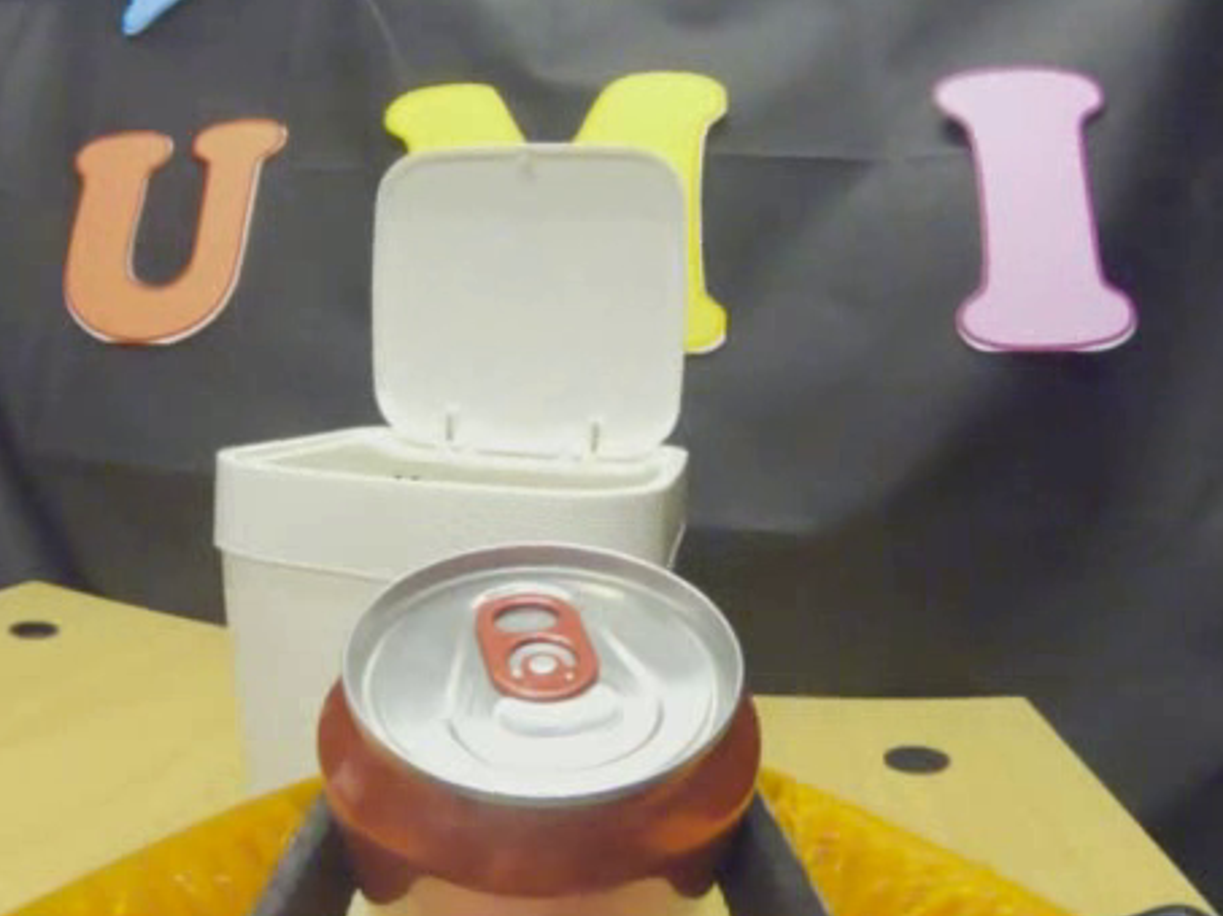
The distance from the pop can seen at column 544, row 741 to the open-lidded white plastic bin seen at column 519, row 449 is 426mm.
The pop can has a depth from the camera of 105mm.
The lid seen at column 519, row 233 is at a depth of 508mm.
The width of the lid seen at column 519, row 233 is 193mm.
